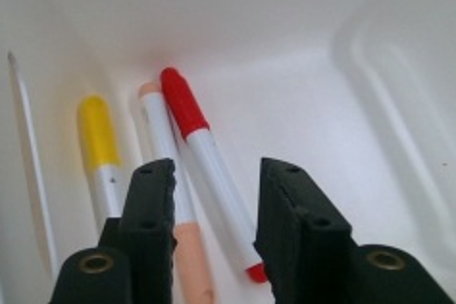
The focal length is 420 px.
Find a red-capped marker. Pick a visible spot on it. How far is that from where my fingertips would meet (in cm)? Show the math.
Where the fingertips would meet: at (215, 188), depth ~ 11.2 cm
Red-capped marker: at (183, 106), depth ~ 24.6 cm
Forward = object depth - fingertip depth = 24.6 - 11.2 = 13.4 cm
Right of the fingertips ~ -0.8 cm
Down from the fingertips ~ -4.0 cm
Total distance = sqrt(forward**2 + right**2 + down**2) = sqrt(13.4**2 + (-0.8)**2 + (-4.0)**2) = 14.0 cm
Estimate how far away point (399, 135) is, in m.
0.27
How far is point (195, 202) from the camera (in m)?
0.24
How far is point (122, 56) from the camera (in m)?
0.24
